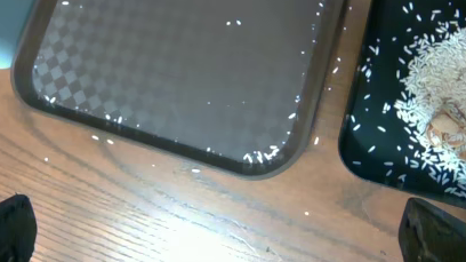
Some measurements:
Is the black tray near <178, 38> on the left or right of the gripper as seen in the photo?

Left.

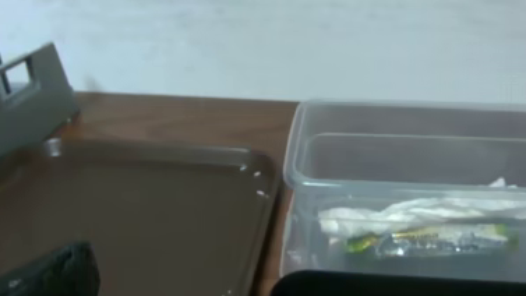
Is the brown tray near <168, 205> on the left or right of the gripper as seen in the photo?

Left.

